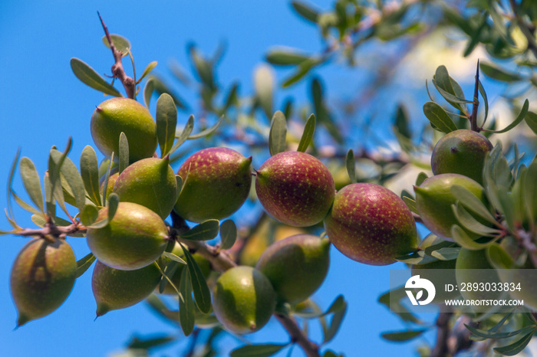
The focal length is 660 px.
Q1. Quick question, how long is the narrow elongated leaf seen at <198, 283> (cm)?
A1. Looks like 2.5 cm.

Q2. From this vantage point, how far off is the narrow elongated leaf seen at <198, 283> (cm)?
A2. The camera is 22.8 cm from the narrow elongated leaf seen at <198, 283>.

